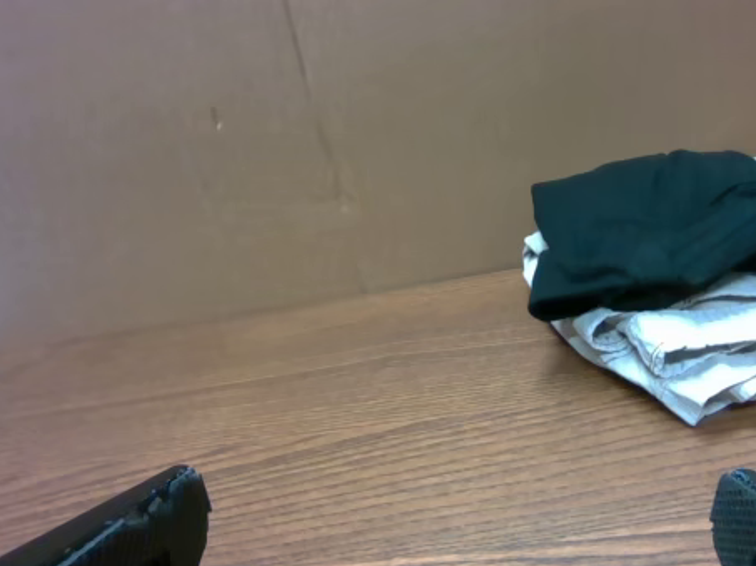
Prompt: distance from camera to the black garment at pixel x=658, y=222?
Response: 40.5 cm.

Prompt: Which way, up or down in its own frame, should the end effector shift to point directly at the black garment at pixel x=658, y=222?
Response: Down.

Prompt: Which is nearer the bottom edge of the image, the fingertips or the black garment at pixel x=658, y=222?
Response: The fingertips.

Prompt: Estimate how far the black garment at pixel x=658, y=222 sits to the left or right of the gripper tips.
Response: Right: 14.7 cm.

